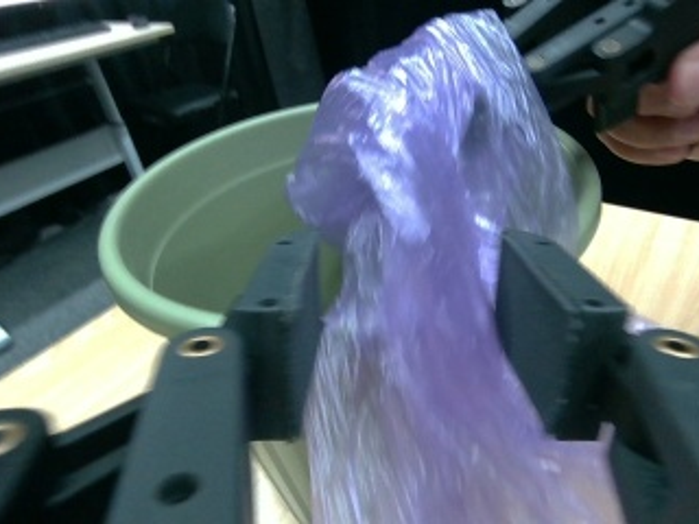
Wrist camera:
Pixel (x=125, y=151) is at a depth of 1.97 metres.
The distance from the camera to pixel (x=77, y=145) is 1.86 metres.
Looking at pixel (x=256, y=31) and pixel (x=178, y=112), what sits nearer the lens is pixel (x=256, y=31).
The distance of pixel (x=354, y=201) from pixel (x=566, y=295) is about 0.06 metres.
Checking pixel (x=566, y=295) against pixel (x=470, y=134), the one with less depth is pixel (x=566, y=295).
Looking through the camera, pixel (x=354, y=201) is about 0.12 metres away.
The distance separating pixel (x=125, y=151) and pixel (x=470, y=134) is roughly 2.11 metres.
